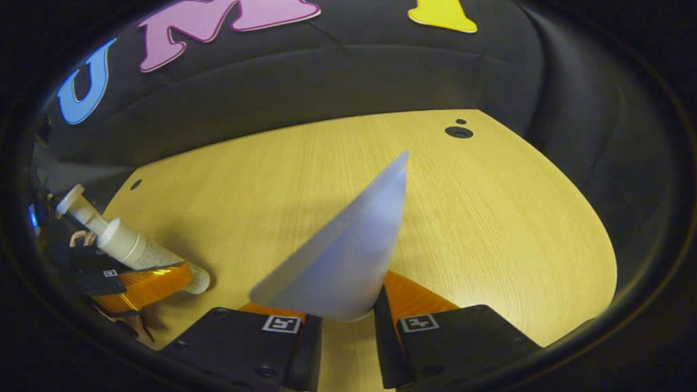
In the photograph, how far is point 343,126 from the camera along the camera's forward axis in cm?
38.2

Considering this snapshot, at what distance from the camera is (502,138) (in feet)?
1.001

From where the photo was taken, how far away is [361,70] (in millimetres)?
342

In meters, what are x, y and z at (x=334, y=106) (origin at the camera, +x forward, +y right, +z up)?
(0.411, -0.030, 0.224)

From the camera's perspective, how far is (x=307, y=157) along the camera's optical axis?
1.005 ft

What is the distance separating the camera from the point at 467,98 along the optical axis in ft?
1.305

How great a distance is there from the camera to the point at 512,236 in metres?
0.163

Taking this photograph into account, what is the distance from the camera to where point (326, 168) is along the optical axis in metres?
0.279

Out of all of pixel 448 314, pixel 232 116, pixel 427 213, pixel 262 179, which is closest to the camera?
pixel 448 314

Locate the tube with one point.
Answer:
(349, 255)

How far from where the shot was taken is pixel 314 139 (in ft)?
1.146

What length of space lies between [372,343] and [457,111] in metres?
0.524

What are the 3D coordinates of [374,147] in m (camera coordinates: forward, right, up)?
(0.304, 0.040, 0.083)

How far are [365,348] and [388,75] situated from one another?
49.4 centimetres

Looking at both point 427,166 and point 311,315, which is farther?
point 427,166

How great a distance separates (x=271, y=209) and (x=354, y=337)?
0.607 feet

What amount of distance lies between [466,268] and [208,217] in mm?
326

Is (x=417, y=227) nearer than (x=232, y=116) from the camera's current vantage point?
Yes
